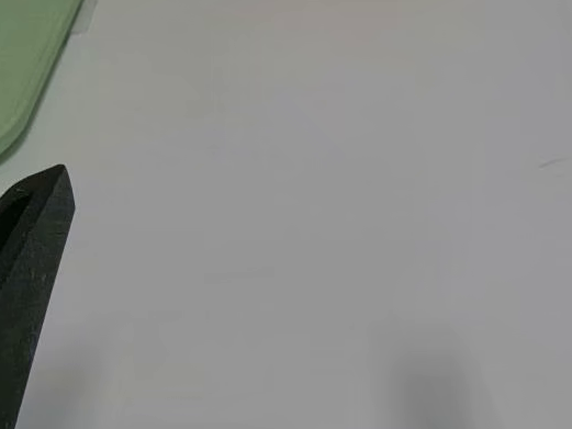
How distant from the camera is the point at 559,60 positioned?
1.034ft

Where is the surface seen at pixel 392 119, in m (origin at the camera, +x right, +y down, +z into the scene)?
(0.042, -0.038, 0.285)

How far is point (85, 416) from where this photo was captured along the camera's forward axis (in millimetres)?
192

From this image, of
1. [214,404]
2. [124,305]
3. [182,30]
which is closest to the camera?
[214,404]

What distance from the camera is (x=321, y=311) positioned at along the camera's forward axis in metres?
0.217

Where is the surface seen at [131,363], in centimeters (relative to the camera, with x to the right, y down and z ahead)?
(-4.4, 4.3, 20.3)

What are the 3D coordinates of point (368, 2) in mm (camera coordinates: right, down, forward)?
(40, -103, 351)

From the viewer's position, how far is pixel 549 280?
225 millimetres

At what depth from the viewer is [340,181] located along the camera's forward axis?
0.258 metres

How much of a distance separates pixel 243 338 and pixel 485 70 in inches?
6.75

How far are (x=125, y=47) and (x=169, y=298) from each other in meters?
0.150

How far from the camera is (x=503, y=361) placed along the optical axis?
0.668ft

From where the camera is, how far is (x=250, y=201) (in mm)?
251

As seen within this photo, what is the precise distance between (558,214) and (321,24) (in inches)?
5.88

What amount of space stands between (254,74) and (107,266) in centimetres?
11.7

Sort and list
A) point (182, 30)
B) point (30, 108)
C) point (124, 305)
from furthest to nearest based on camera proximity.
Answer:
1. point (182, 30)
2. point (30, 108)
3. point (124, 305)

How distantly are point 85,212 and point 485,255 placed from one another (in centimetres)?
13.6

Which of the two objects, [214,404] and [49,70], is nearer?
[214,404]

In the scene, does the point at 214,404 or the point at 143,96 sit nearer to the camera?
the point at 214,404

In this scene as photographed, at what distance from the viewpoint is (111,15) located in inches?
13.55

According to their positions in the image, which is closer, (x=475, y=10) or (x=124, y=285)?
(x=124, y=285)

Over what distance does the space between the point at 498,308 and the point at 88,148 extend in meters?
0.160

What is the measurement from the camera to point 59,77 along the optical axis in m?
0.308
